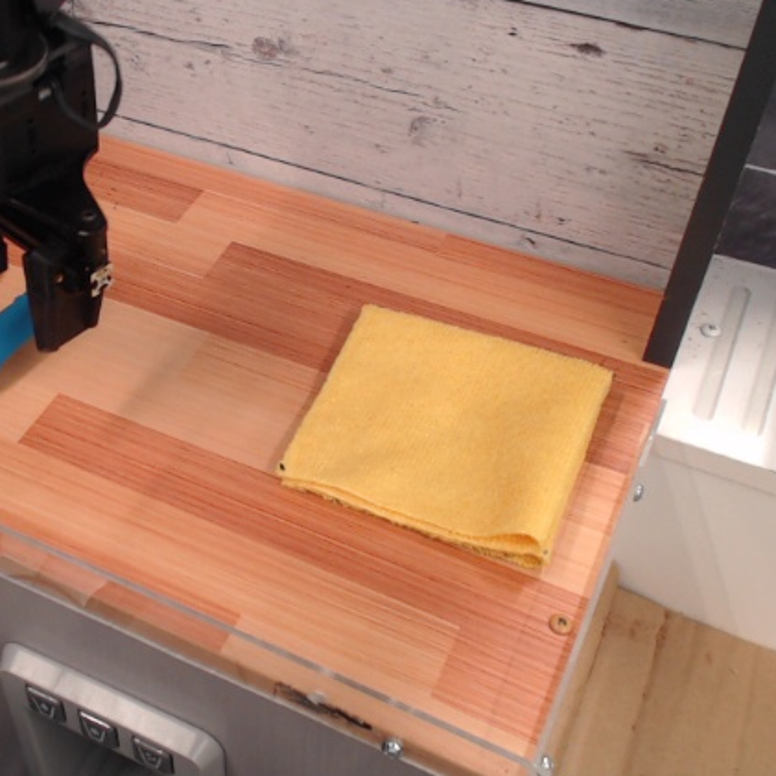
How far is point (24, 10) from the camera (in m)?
0.357
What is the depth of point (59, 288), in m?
0.393
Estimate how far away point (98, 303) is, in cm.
42.1
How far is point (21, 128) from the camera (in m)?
0.378
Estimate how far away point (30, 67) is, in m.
0.360
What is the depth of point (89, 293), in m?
0.422
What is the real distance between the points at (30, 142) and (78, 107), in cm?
2.3
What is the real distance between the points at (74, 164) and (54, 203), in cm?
2.4
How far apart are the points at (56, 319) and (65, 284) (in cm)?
1.6
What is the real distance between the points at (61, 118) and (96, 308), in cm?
7.3
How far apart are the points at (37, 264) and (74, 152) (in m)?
0.046
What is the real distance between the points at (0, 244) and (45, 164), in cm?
7.1
